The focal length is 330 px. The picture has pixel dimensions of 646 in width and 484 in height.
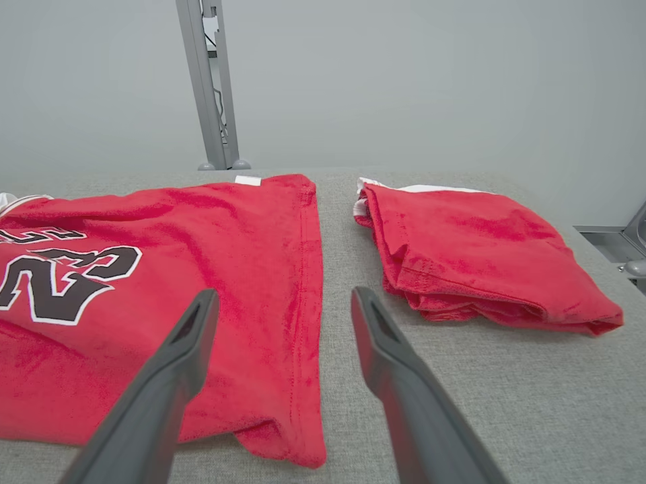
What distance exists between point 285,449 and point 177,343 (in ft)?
0.266

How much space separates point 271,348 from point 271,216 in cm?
13.3

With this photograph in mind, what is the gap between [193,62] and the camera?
1.890ft

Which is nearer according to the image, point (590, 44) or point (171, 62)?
point (171, 62)

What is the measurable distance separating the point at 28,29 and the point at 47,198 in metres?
0.438

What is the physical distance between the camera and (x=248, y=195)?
0.306 meters

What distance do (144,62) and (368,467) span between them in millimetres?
673

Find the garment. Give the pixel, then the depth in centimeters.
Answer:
(153, 282), 20.4 centimeters

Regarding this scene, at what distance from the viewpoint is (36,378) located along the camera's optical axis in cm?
15.9

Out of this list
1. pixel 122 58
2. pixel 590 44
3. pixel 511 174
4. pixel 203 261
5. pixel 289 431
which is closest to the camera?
pixel 289 431

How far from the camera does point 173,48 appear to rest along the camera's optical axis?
557mm

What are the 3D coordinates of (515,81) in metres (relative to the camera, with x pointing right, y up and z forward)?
(0.346, 0.292, 0.663)

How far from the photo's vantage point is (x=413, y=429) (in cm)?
6.4

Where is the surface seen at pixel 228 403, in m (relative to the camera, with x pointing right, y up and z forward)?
(-0.042, -0.071, 0.137)

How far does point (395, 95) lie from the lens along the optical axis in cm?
65.8

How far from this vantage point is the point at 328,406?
0.179 m

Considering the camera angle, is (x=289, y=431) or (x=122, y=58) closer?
(x=289, y=431)

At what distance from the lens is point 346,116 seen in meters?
0.671
